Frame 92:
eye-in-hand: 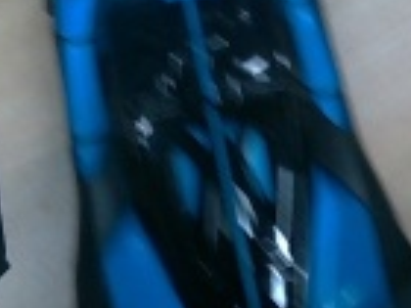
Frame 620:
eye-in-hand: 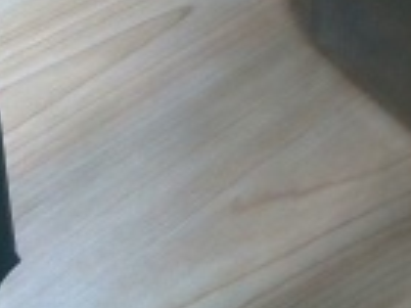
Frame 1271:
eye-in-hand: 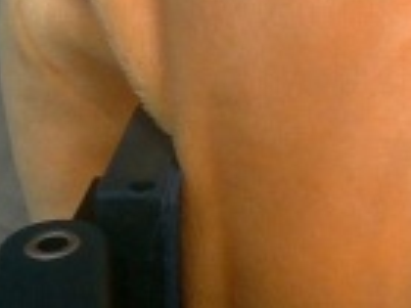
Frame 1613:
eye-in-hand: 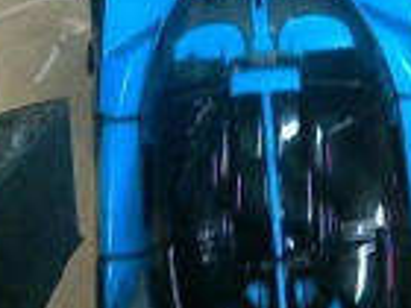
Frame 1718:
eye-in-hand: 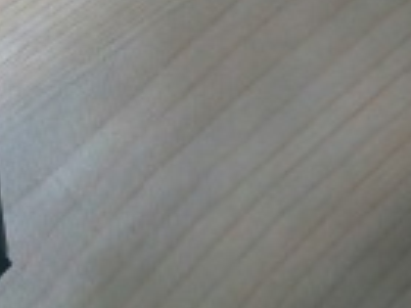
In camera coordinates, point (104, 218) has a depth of 13 centimetres.
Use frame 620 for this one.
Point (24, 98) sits 17 centimetres from the camera.
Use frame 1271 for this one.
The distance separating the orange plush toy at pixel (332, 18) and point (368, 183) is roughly 2 centimetres.
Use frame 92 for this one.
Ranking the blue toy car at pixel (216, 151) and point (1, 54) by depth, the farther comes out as point (1, 54).
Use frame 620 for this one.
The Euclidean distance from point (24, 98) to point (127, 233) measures 5 centimetres.
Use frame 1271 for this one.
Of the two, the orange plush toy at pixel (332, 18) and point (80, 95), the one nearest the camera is the orange plush toy at pixel (332, 18).
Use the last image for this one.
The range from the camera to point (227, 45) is 14 centimetres.
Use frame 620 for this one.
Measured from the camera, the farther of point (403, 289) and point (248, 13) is point (248, 13).
